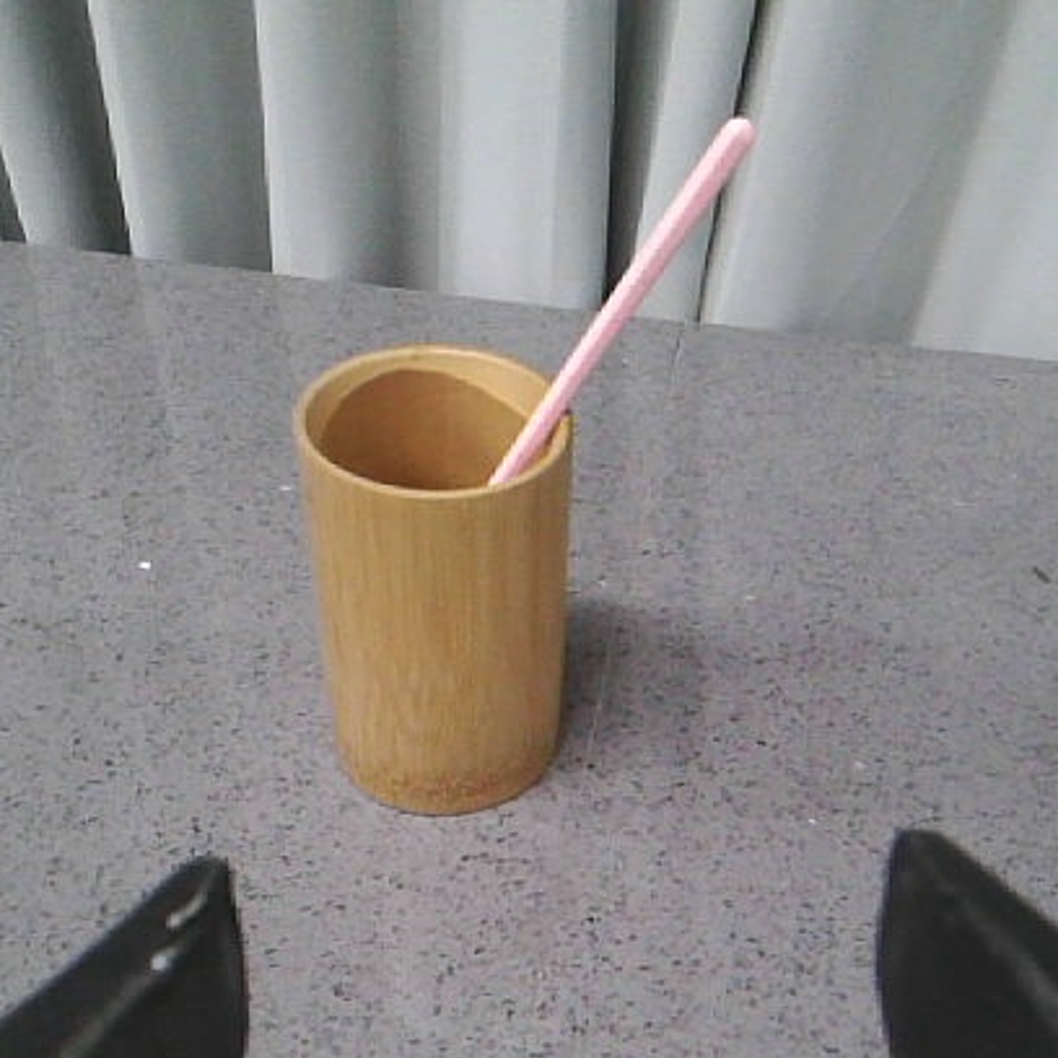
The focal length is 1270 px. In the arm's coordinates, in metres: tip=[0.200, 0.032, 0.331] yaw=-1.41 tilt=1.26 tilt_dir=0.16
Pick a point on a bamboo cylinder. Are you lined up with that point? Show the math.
Bamboo cylinder: at (436, 569)
Spot straight below the gripper: below the picture
Offset right in the picture ≈ -0.036 m
Offset up in the picture ≈ 0.203 m
Picture right, in the arm's axes = (cos(yaw), sin(yaw)) = (cos(-1.41), sin(-1.41)) = (0.160, -0.987)
Picture up, in the arm's axes = (-sin(yaw), cos(yaw)) = (0.987, 0.160)
Move = offset right × picture right + offset up × picture up = -0.036 × (0.160, -0.987) + 0.203 × (0.987, 0.160) = (0.195, 0.068) m
New position = tip + move = (0.200, 0.032) + (0.195, 0.068) = (0.395, 0.100) m
Length of the move = √(0.195² + 0.068²) = 0.207 m
Lined up (within 0.02 m)? 0.207 ≥ 0.02, so no
